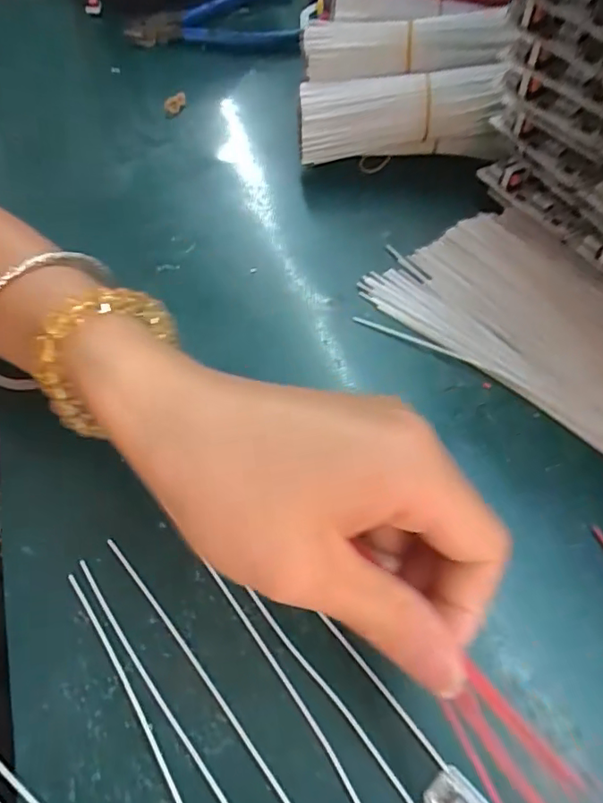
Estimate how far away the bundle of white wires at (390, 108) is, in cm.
32.2
